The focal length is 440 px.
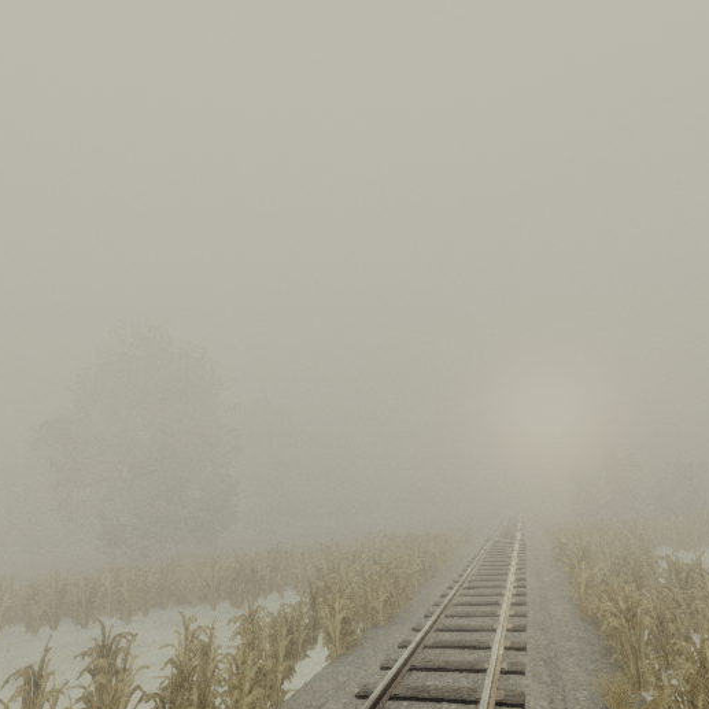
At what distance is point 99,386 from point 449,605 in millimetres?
34961

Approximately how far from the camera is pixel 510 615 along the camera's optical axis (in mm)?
10364

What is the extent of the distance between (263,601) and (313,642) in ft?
25.5

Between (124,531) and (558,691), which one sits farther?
(124,531)

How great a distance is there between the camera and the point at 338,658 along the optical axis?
9.22 metres

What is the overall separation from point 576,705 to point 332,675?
423 centimetres

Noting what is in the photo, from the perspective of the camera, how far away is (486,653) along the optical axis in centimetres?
811

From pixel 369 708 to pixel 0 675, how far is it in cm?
1248

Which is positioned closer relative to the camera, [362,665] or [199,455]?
[362,665]

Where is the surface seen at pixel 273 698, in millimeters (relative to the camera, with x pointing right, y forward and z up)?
(-1507, 8140, -6505)

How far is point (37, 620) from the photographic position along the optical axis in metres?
15.9

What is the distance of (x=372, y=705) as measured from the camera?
5.93 m

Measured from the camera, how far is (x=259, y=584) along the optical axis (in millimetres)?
19073

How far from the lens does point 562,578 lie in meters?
15.4

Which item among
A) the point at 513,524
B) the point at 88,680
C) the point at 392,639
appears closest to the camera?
the point at 392,639

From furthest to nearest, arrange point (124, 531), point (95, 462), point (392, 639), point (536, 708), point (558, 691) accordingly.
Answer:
point (95, 462) > point (124, 531) > point (392, 639) > point (558, 691) > point (536, 708)

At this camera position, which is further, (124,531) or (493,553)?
(124,531)

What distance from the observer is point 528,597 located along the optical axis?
40.1 ft

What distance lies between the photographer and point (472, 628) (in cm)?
953
